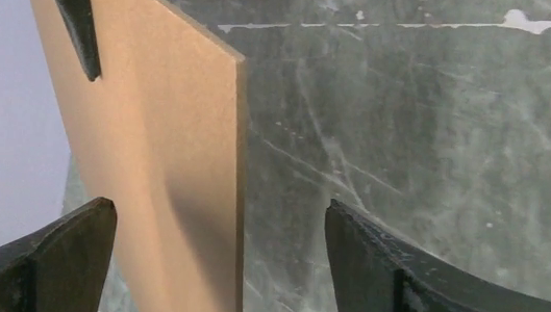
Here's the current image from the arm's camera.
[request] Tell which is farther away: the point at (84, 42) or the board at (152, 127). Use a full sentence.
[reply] Out of the point at (84, 42) and the board at (152, 127), the one further from the camera is the point at (84, 42).
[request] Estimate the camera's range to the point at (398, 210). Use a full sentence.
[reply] The point at (398, 210) has a depth from the camera of 38.4 cm.
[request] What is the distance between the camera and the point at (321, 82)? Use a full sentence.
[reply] In this image, the depth of the point at (321, 82) is roughly 43.1 cm.
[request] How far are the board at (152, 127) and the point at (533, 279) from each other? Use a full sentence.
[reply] The real-world distance between the board at (152, 127) and the point at (533, 279) is approximately 30.2 cm.
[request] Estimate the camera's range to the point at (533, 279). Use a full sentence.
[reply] The estimated depth of the point at (533, 279) from the camera is 33.1 cm.
